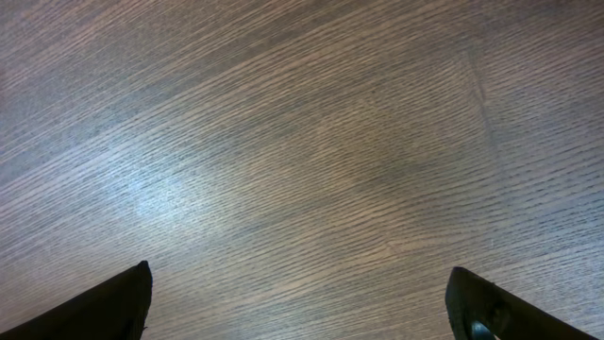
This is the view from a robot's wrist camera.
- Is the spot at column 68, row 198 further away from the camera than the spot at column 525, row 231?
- yes
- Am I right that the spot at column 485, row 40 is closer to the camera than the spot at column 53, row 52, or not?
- yes
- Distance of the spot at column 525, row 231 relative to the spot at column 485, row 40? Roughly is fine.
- 11 centimeters
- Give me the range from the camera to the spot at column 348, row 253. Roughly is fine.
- 19 centimeters
